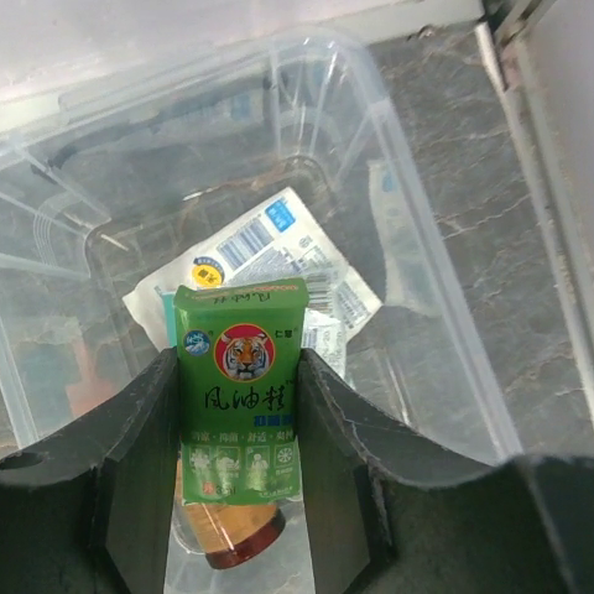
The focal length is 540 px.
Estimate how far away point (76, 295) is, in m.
0.276
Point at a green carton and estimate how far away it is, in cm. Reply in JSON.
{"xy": [240, 384], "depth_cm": 13.5}
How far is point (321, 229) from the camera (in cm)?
28.7
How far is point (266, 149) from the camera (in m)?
0.305
